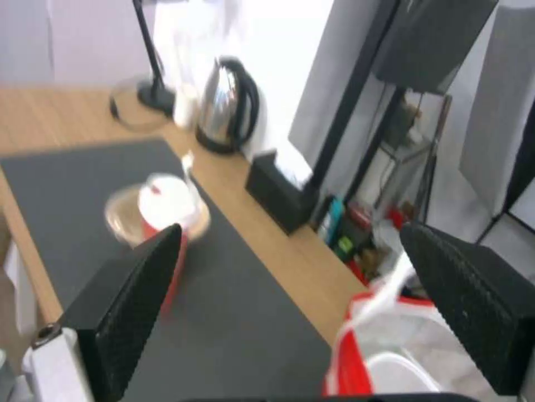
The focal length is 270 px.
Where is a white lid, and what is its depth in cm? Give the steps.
Location: (166, 201)
Edges: (138, 203), (194, 199)
Apparent size = sqrt((194 - 138)^2 + (203 - 199)^2) = 56 px
True size: about 8.5 cm
Distance from the camera = focal length * true size / apparent size = 270 * 8.5 / 56 = 41.0 cm
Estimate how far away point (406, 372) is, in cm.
38.8
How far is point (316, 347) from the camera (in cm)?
61.1
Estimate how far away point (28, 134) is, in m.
0.67
